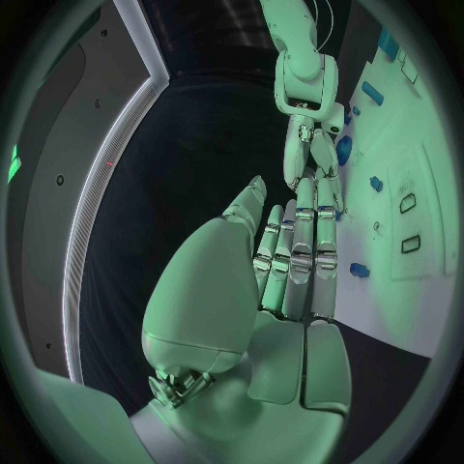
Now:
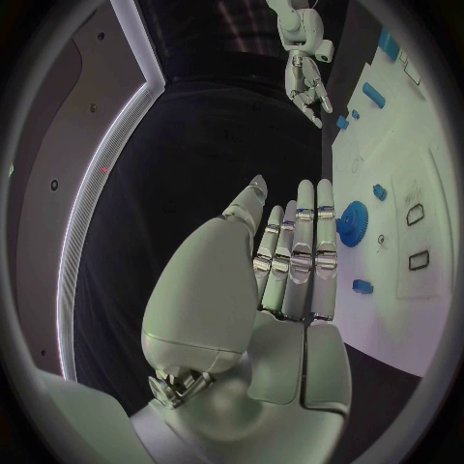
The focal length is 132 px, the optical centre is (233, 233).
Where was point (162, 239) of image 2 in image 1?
[168, 230]
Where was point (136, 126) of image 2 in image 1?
[141, 121]
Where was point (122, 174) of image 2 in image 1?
[127, 168]
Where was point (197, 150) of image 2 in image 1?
[202, 144]
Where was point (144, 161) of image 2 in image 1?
[149, 155]
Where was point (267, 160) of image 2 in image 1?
[271, 154]
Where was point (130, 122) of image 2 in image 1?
[135, 117]
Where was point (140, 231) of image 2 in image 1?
[146, 223]
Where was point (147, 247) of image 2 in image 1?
[153, 239]
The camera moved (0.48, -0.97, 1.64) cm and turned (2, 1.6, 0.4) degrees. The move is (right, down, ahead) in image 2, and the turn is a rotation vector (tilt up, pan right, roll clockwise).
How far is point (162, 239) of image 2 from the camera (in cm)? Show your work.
In image 1: (168, 230)
Lens distortion: too large to triangulate
Depth ≈ 61.8 cm
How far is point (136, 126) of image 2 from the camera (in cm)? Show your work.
In image 1: (141, 121)
Lens distortion: too large to triangulate
Depth ≈ 84.7 cm
